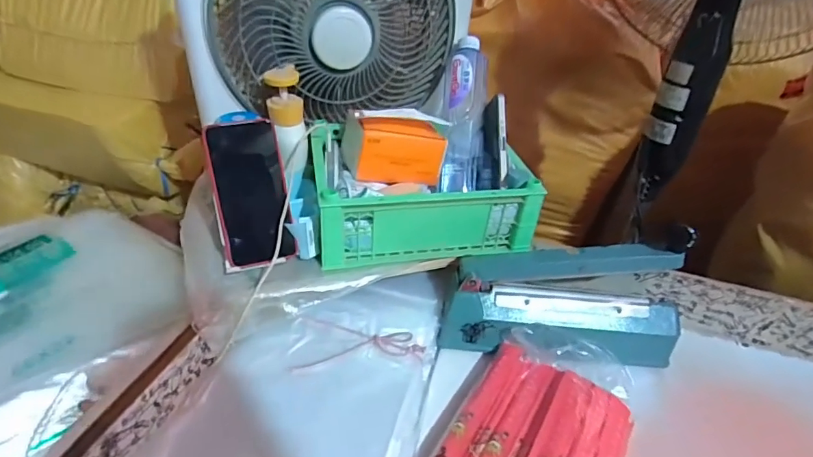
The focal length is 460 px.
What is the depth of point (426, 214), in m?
0.58
